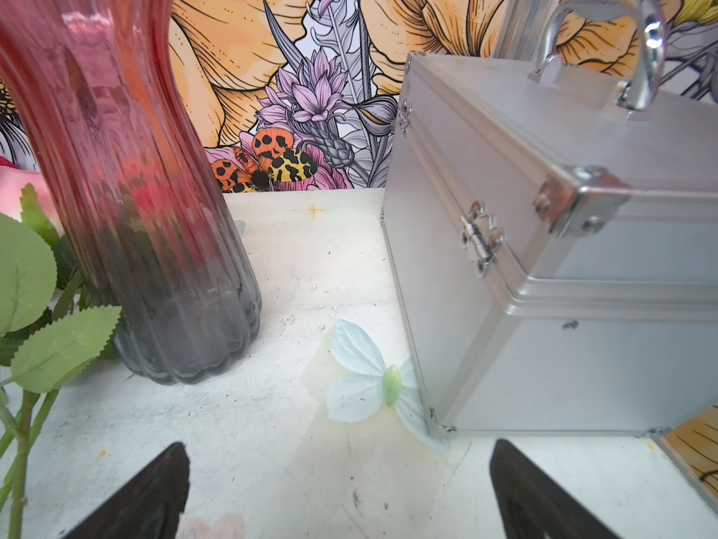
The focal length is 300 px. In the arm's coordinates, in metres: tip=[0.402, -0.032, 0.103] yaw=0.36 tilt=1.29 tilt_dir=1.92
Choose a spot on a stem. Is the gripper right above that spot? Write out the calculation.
Stem: pixel (30, 397)
Going straight down, the gripper lands at: (333, 529)
Offset right in the image ≈ -0.173 m
Offset up in the image ≈ 0.048 m
Image right, in the arm's axes = (cos(yaw), sin(yaw)) = (cos(0.36), sin(0.36)) = (0.936, 0.352)
Image up, in the arm's axes = (-sin(yaw), cos(yaw)) = (-0.352, 0.936)
Move = offset right × image right + offset up × image up = -0.173 × (0.936, 0.352) + 0.048 × (-0.352, 0.936) = (-0.179, -0.016) m
New position = tip + move = (0.402, -0.032) + (-0.179, -0.016) = (0.223, -0.048) m
Length of the move = √((-0.179)² + (-0.016)²) = 0.180 m
Lined up (within 0.02 m)? 0.180 ≥ 0.02, so no
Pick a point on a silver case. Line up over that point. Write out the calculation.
Silver case: pixel (613, 326)
Going straight down, the gripper lands at: (333, 529)
Offset right in the image ≈ 0.113 m
Offset up in the image ≈ 0.045 m
Image right, in the arm's axes = (cos(yaw), sin(yaw)) = (cos(0.36), sin(0.36)) = (0.936, 0.352)
Image up, in the arm's axes = (-sin(yaw), cos(yaw)) = (-0.352, 0.936)
Move = offset right × image right + offset up × image up = 0.113 × (0.936, 0.352) + 0.045 × (-0.352, 0.936) = (0.090, 0.082) m
New position = tip + move = (0.402, -0.032) + (0.090, 0.082) = (0.492, 0.050) m
Length of the move = √(0.090² + 0.082²) = 0.122 m
Lined up before moving (within 0.02 m)? 0.122 ≥ 0.02, so no
